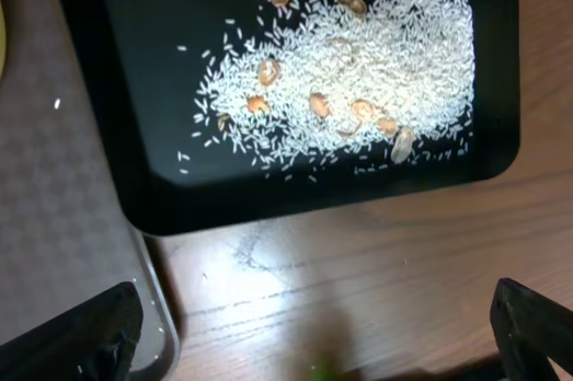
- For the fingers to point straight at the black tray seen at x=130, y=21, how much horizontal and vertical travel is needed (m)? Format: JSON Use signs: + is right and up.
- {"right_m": -0.12, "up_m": 0.07}
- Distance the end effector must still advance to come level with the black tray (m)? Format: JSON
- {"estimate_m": 0.19}
